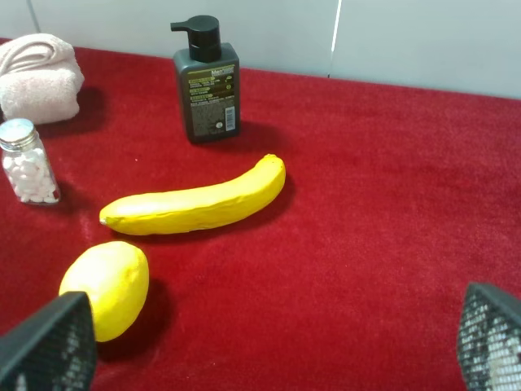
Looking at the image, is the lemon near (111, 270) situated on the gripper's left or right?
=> left
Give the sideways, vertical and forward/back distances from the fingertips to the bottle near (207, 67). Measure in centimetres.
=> left by 4.5 centimeters, up by 0.2 centimeters, forward by 40.4 centimeters
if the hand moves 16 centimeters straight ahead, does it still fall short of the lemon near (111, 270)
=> yes
